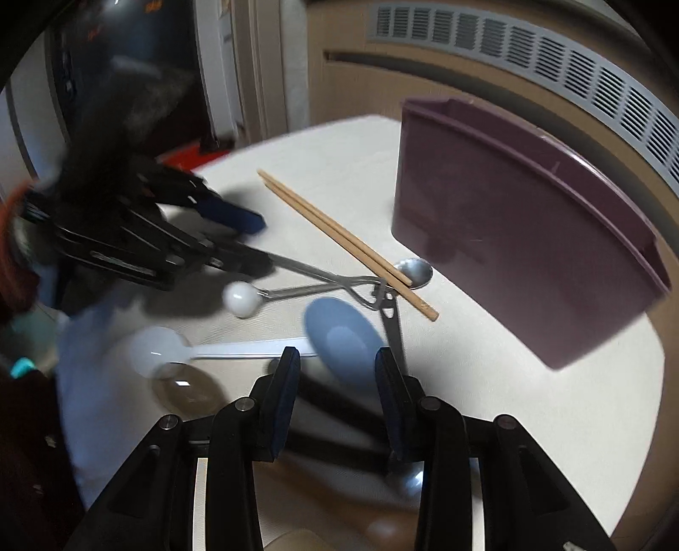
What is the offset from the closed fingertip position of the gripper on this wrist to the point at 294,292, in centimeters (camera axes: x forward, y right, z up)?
(3.4, -2.9, 3.3)

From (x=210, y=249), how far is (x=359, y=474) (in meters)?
0.137

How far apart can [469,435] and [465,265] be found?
109 millimetres

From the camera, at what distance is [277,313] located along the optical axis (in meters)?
0.154

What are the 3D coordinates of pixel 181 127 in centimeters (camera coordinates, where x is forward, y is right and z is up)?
(130.0, -107.4, 109.4)

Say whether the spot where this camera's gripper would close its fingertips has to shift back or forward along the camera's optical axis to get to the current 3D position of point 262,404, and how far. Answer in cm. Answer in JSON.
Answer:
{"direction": "back", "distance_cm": 5.2}

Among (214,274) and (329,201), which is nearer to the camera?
(214,274)

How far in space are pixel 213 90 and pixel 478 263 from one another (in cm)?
194.0

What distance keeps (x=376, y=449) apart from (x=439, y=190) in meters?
0.137

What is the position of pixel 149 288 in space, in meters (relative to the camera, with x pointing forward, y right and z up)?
(0.163, -0.146, -0.001)

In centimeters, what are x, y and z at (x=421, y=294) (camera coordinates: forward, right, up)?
(16.4, 5.4, -0.5)

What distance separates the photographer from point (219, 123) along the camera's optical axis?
1452 millimetres

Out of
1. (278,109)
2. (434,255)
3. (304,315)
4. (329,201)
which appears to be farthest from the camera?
(278,109)

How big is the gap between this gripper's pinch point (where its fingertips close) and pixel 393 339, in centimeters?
3.5

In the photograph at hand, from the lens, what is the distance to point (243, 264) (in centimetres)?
14.8

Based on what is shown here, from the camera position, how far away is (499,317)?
14.7cm

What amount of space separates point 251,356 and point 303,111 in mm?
583

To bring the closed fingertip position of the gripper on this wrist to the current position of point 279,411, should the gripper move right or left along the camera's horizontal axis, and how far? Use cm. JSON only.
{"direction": "left", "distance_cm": 2.0}

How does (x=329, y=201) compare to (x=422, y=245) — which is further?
(x=329, y=201)

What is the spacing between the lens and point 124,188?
4.28 inches

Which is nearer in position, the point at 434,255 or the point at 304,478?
the point at 304,478

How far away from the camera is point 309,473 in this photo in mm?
101

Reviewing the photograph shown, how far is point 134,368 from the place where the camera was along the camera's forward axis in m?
0.126

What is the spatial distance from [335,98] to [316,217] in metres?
0.394

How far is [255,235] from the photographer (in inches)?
7.66

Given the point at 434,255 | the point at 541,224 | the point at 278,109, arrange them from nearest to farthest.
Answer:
1. the point at 541,224
2. the point at 434,255
3. the point at 278,109

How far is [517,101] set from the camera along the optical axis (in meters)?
0.187
